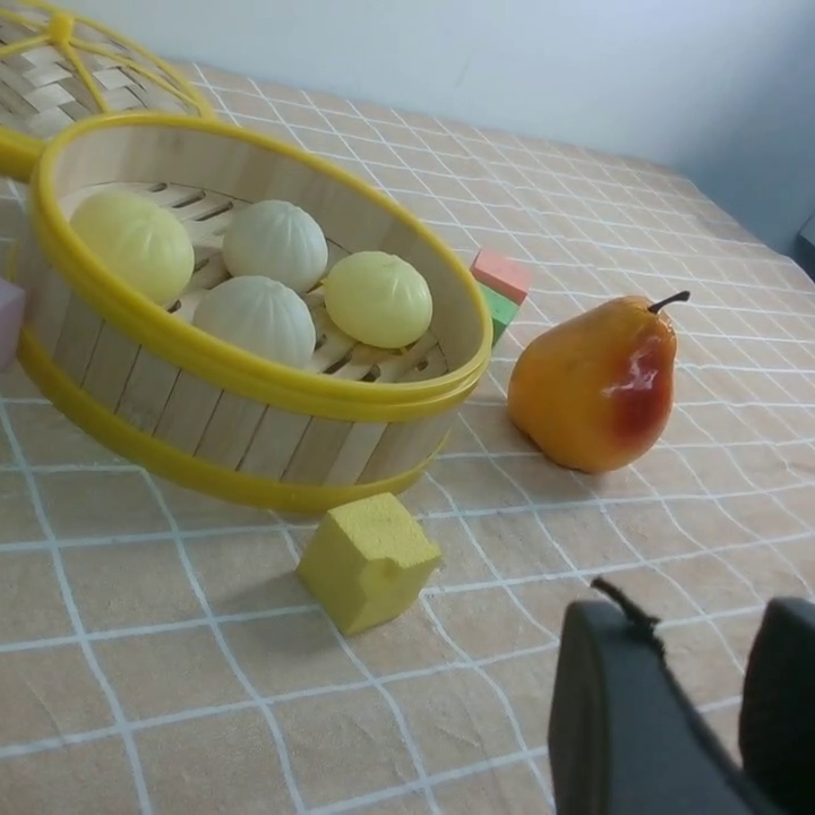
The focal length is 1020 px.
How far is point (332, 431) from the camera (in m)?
0.400
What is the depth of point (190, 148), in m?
0.540
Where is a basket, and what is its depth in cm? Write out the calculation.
Position in the image: (277, 437)
Edge pixels: (30, 226), (456, 410)
Apparent size = √((456 − 30)² + (410 − 226)²) = 464 px
Actual size ≈ 19.1 cm
Depth = focal length × actual size / apparent size = 1020 × 19.1 / 464 = 42.0 cm
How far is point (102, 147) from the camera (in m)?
0.497
